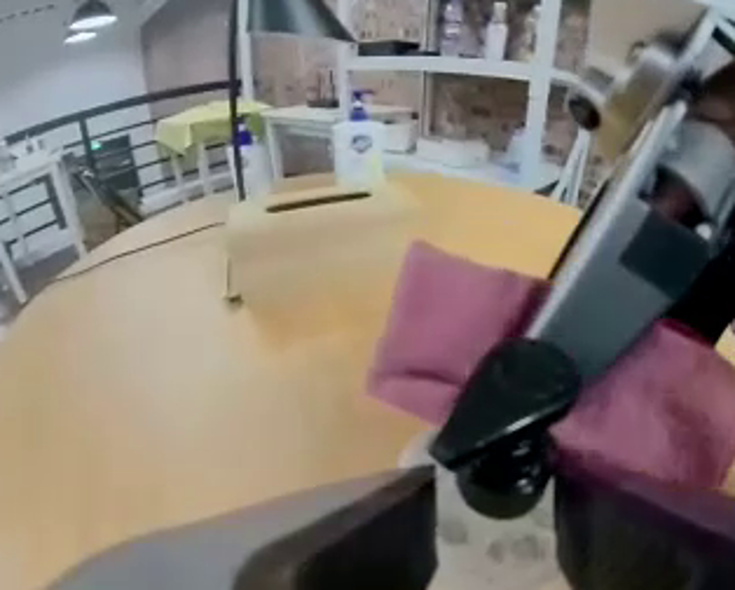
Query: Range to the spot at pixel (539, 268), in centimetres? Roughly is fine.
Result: 42 cm.
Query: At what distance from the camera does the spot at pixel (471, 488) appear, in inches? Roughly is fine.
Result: 3 in.
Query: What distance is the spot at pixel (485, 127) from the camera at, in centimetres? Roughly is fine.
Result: 163 cm.
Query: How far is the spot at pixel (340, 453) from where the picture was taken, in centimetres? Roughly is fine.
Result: 25 cm.
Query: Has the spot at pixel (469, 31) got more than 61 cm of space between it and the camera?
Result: Yes.
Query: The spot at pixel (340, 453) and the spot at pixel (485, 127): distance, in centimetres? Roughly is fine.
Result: 179 cm.
